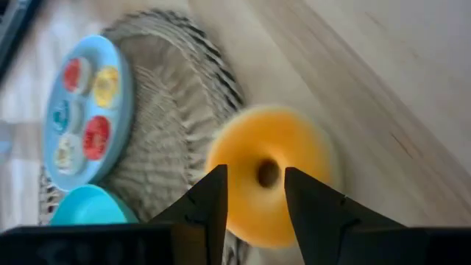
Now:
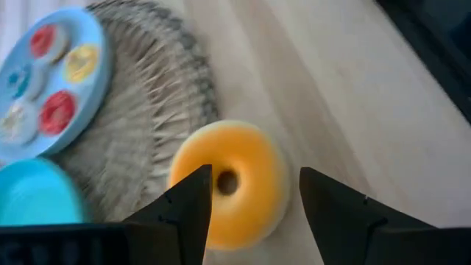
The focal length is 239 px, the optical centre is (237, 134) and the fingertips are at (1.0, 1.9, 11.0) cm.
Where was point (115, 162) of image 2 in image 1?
[156, 173]
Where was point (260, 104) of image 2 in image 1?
[286, 80]
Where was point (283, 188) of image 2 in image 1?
[331, 168]
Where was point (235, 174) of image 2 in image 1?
[273, 162]
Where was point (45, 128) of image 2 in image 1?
[91, 153]
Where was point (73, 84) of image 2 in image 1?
[104, 107]
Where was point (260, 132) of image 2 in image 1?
[293, 113]
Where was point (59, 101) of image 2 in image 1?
[95, 127]
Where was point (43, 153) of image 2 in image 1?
[94, 176]
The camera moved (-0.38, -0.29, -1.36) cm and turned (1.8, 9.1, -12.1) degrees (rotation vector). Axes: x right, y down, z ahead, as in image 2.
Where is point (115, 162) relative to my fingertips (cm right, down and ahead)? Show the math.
In image 1: (156, 173)
Lens distortion: small
Corrected for the turn = (156, 173) rotated by (-1.8, -9.1, 12.1) degrees = (103, 160)
Disparity in x = 103 - 115 = -12 px
Pixels from centre = 103 - 237 = -134 px
Depth = (focal length × move right - pixels from centre × move ahead) / disparity = (239 × (-0.38) - (-134) × (-1.36)) / (-12) = (-90.82 - 182.24) / (-12) = -273.06 / (-12) = 22.8 cm
Right of the camera = (x - centre x) × depth / focal length = (115 - 237) × 22.8 / 239 = -11.6 cm
Down from the camera = (y - centre y) × depth / focal length = (162 - 134) × 22.8 / 239 = 2.7 cm
Offset = (right, down, depth) - fingertips = (-11.6, 2.7, 22.8) - (1.0, 1.9, 11.0) = (-12.6, 0.8, 11.8) cm
Is that point where the fingertips would close? no
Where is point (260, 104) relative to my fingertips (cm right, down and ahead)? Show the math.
In image 1: (286, 80)
Lens distortion: small
Corrected for the turn = (286, 80) rotated by (-1.8, -9.1, 12.1) degrees = (257, 96)
Disparity in y = 96 - 104 = -8 px, too small to triangulate
Depth by eye ≈ 19.1 cm
Right of the camera = (x - centre x) × depth / focal length = (260 - 237) × 19.1 / 239 = 1.8 cm
Down from the camera = (y - centre y) × depth / focal length = (104 - 134) × 19.1 / 239 = -2.4 cm
Offset = (right, down, depth) - fingertips = (1.8, -2.4, 19.1) - (1.0, 1.9, 11.0) = (0.8, -4.3, 8.1) cm
Is that point where the fingertips would close? no
